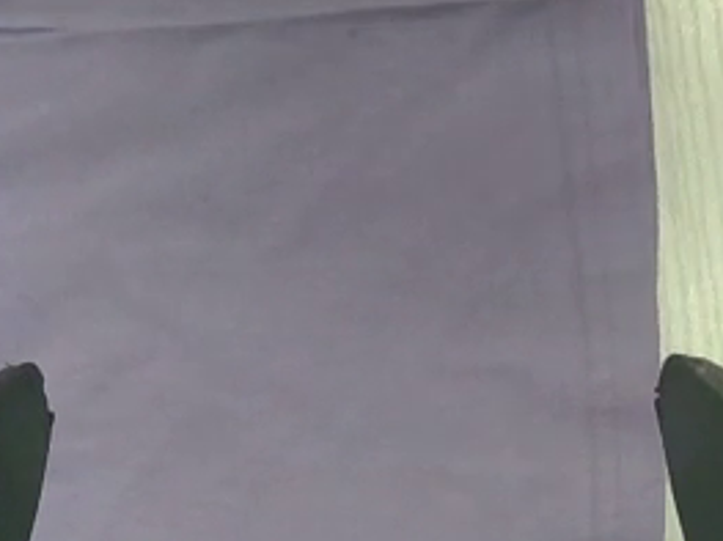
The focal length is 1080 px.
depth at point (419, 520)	30.6 cm
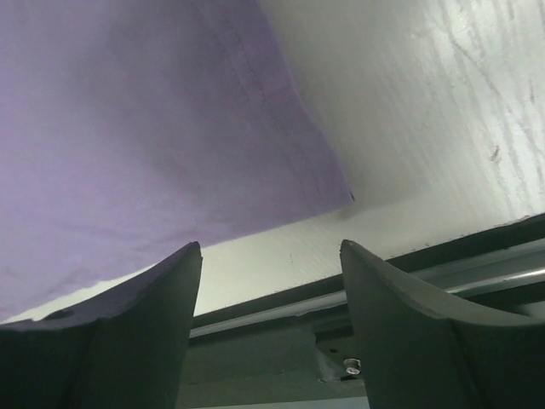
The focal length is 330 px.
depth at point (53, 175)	17.2 cm
